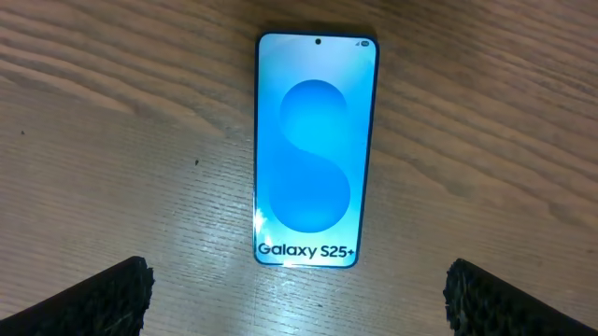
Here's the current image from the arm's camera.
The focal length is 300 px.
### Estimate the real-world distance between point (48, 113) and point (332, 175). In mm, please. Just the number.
191

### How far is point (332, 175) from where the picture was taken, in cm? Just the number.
20.2

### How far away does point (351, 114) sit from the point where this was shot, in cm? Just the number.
19.2

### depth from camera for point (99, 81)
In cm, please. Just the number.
19.2

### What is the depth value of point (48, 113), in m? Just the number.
0.196

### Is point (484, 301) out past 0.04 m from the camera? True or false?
true

